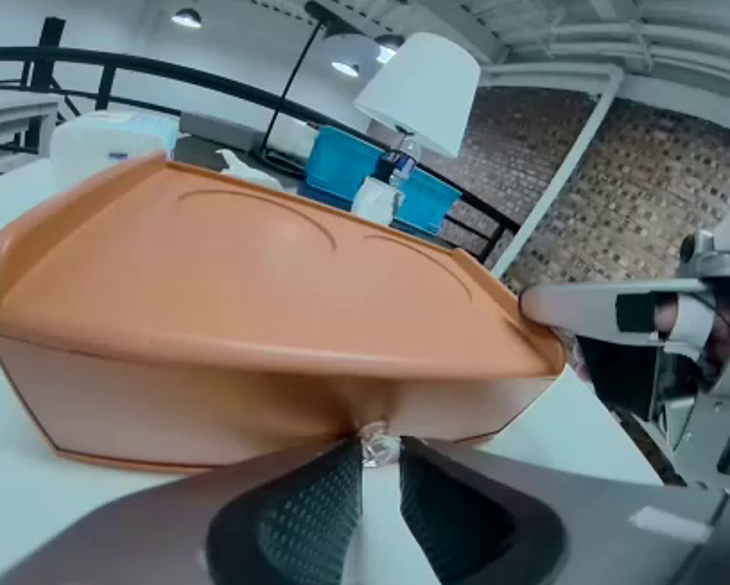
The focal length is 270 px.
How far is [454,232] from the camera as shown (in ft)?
8.87

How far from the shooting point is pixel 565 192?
1.86 m

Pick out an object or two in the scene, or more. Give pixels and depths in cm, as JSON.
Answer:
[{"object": "box", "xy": [253, 296], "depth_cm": 8.2}]

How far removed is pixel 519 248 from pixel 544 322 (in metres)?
2.37

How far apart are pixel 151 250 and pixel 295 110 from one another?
1.48 m

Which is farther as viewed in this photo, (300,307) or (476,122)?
(476,122)

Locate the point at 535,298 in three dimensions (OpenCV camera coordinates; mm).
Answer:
(110, 3, 156)

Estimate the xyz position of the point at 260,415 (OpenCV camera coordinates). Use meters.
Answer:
(-0.032, 0.037, 0.076)

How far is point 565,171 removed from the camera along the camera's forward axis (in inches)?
73.29

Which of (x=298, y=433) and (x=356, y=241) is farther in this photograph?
(x=356, y=241)

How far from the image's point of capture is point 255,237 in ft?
0.37

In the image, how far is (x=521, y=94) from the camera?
245.8cm

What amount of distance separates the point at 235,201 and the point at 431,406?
14.3 centimetres

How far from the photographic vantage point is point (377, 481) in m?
0.12

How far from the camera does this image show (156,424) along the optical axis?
0.06 metres

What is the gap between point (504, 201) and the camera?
243.7cm

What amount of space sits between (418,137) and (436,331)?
477 mm

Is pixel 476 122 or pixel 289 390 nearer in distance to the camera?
pixel 289 390
